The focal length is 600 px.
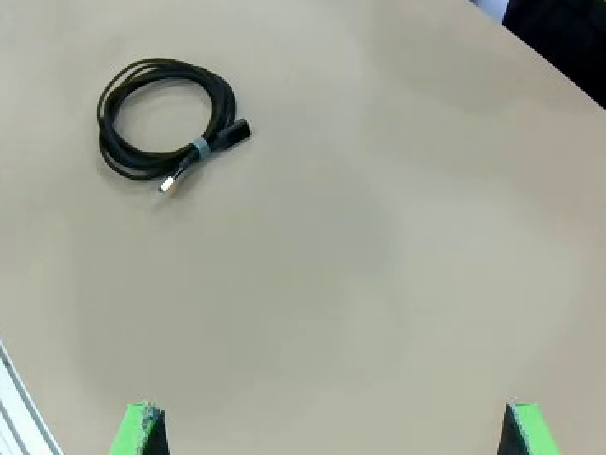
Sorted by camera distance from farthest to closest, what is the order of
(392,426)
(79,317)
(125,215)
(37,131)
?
(37,131), (125,215), (79,317), (392,426)

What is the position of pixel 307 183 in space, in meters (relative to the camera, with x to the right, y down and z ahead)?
(0.004, -0.038, 0.519)

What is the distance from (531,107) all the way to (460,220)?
0.159 m

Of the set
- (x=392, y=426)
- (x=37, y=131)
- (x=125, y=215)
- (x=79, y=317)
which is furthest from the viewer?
(x=37, y=131)

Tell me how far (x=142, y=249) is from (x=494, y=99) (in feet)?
1.192

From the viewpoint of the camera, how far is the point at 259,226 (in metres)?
0.500

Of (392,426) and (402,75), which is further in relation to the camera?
(402,75)

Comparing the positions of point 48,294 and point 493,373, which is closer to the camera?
point 493,373

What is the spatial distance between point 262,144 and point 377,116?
0.366 feet

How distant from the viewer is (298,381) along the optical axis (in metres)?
0.436

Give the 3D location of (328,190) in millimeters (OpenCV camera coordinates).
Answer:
(22, -32, 515)

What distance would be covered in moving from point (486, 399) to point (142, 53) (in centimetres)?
47.8

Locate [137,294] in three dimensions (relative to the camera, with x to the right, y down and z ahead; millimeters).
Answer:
(-135, 53, 472)

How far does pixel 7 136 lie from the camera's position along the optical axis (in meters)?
0.560

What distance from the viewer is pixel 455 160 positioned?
0.529 m

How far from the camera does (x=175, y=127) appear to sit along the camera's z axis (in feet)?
1.816

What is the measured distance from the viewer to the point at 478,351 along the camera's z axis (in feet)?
1.454

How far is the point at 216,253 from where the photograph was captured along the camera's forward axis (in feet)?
1.604

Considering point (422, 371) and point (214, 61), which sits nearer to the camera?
point (422, 371)

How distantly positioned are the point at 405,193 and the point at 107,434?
0.315 metres

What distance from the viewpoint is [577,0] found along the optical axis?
26.16 inches

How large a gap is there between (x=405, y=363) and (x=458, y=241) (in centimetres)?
11.6

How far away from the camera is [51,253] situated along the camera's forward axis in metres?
0.493
